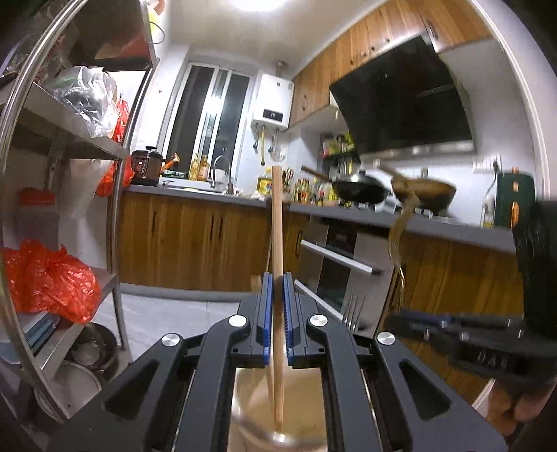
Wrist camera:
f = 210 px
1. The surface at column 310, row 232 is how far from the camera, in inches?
42.4 inches
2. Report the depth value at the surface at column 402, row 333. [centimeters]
12.2 centimeters
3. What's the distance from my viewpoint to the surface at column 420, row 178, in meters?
0.690 meters
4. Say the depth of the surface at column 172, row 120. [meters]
1.780 meters
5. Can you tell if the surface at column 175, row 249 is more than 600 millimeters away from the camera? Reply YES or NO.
YES
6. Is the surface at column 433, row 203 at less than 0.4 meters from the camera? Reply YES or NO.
NO
